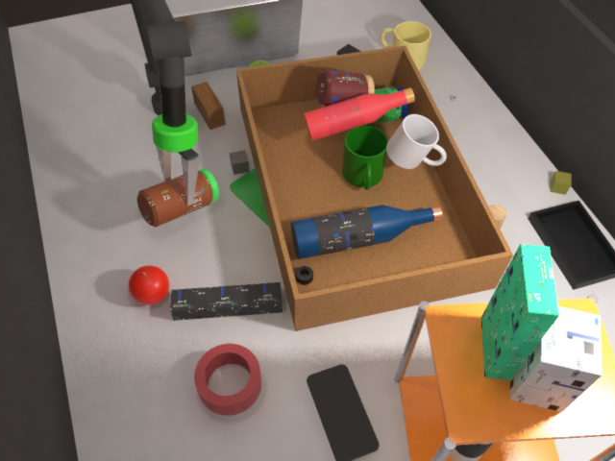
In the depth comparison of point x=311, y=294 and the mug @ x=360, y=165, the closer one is point x=311, y=294.
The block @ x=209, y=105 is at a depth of 1.37 meters.
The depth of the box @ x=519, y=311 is 0.65 meters.
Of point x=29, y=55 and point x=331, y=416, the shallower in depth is point x=331, y=416.
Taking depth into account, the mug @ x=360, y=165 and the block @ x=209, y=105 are 0.39 meters apart.
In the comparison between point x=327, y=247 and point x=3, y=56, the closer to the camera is point x=327, y=247.
